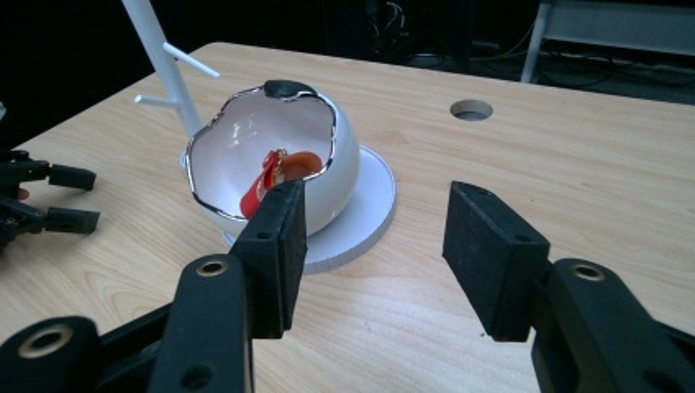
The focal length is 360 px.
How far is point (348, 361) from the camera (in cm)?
23.5
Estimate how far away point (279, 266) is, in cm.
7.6
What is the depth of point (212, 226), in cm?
34.1
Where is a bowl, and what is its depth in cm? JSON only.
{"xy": [279, 135], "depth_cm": 33.8}
